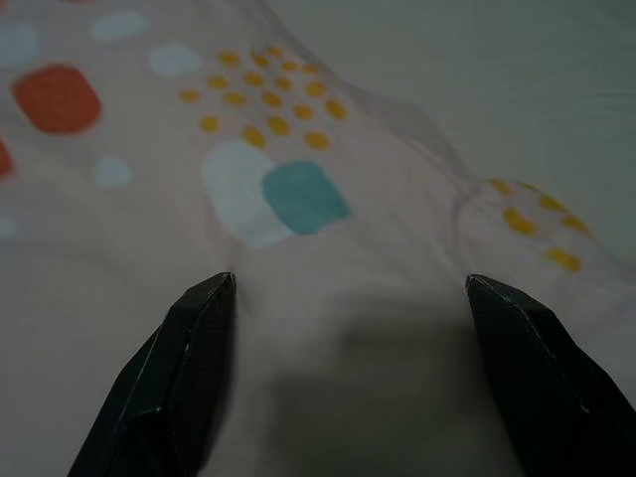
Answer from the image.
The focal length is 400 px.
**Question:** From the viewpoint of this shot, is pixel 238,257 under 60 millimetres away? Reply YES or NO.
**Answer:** NO

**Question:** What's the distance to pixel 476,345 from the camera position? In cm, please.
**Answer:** 10

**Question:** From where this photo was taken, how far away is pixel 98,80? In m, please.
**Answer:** 0.13

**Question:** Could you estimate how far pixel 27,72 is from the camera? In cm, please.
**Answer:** 12

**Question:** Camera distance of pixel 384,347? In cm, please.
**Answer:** 10

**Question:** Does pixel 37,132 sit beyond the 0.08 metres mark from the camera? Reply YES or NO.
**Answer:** YES

